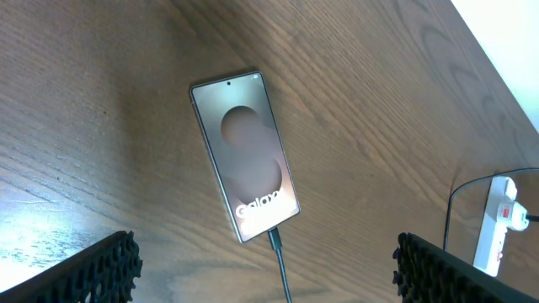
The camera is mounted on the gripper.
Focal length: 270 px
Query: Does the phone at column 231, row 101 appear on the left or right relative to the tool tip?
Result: Left
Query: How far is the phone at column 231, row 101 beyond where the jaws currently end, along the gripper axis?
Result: ~19.0 cm
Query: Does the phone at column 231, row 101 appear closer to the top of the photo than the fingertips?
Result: Yes
